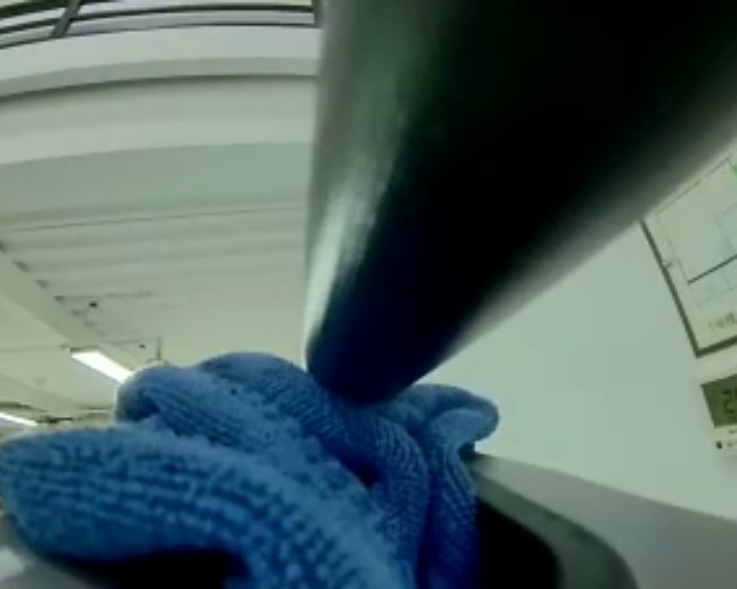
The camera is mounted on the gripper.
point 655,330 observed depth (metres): 0.38
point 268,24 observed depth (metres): 1.57
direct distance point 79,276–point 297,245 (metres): 1.25
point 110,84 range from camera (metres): 1.02
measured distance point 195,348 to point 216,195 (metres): 2.21
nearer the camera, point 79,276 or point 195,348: point 79,276
